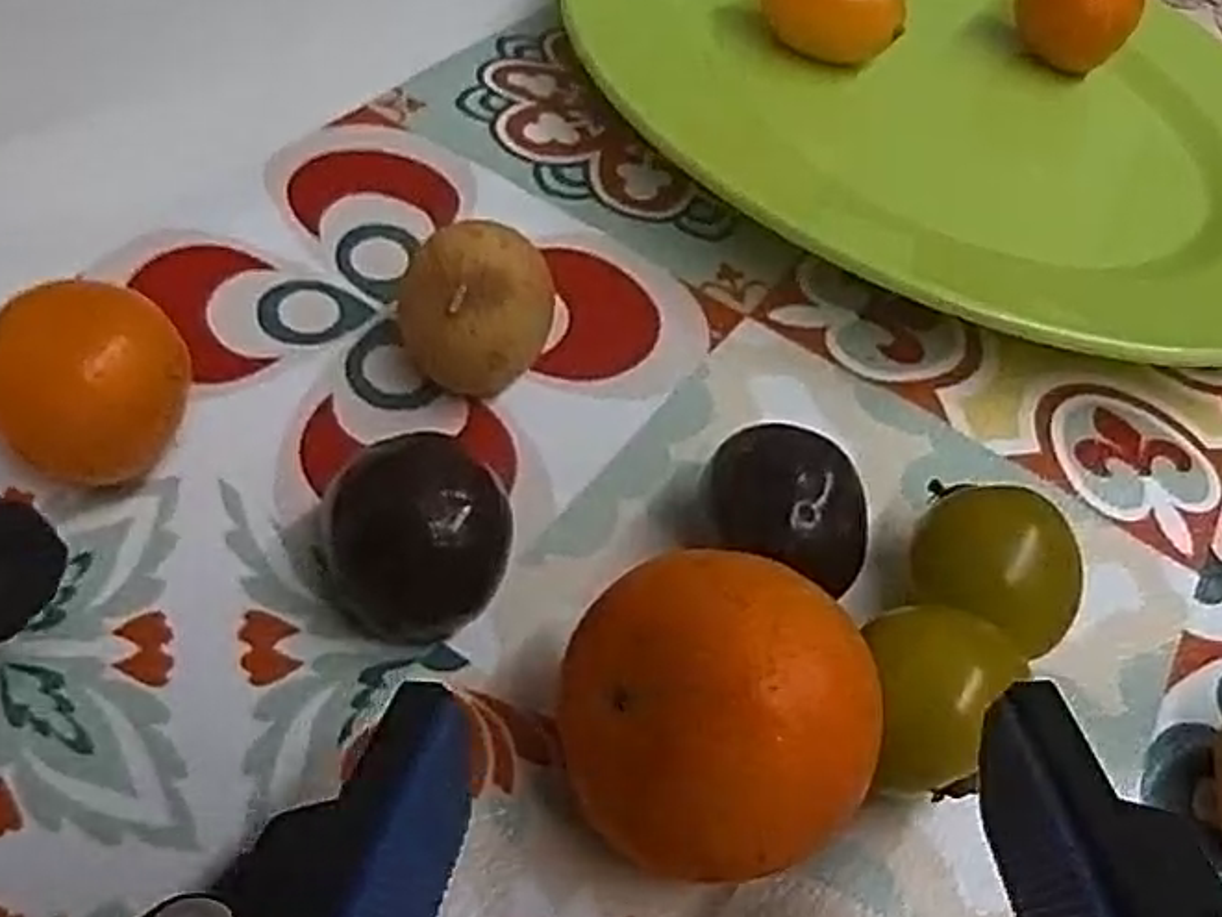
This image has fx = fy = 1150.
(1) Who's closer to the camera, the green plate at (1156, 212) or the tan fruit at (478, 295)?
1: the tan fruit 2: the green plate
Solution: 1
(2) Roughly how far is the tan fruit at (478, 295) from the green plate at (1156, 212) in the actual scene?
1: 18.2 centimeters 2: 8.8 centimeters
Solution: 1
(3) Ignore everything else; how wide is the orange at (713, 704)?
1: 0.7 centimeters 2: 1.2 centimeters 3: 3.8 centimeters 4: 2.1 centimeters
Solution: 3
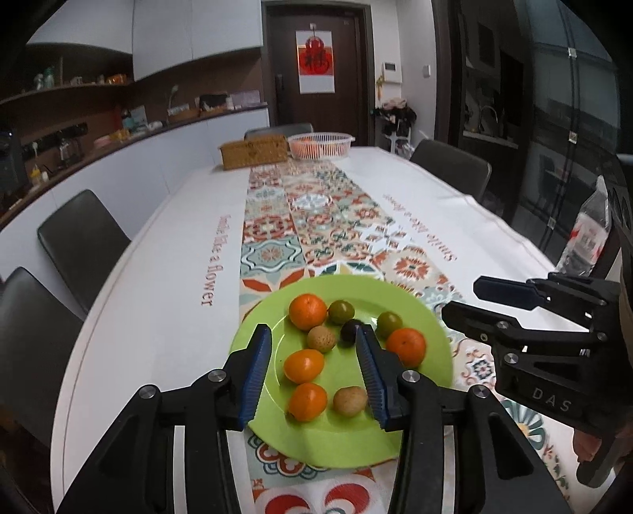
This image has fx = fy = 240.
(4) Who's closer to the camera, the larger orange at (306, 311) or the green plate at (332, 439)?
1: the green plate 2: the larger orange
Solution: 1
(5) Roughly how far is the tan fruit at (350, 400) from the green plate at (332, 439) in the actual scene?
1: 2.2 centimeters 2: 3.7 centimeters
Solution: 2
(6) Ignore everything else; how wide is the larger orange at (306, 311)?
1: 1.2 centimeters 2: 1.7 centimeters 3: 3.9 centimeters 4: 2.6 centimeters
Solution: 3
